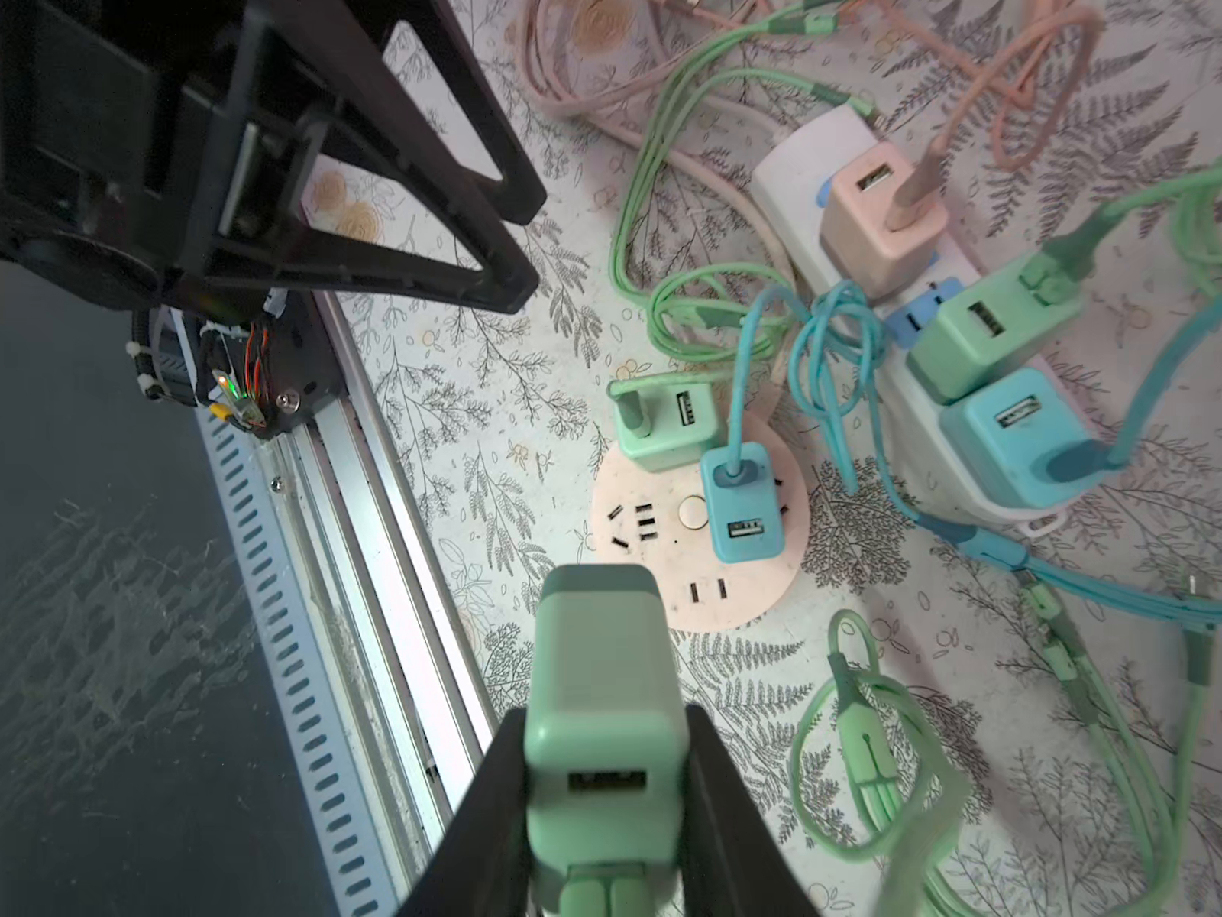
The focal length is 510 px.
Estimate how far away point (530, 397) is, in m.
0.299
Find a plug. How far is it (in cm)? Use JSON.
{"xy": [883, 256], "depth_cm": 18.4}
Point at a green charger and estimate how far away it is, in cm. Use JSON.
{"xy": [608, 740], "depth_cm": 7.5}
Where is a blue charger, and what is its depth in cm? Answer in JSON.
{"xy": [1010, 425], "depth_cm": 16.9}
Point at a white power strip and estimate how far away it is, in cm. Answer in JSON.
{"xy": [791, 176], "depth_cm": 24.1}
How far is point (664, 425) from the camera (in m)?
0.200
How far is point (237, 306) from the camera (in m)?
0.332
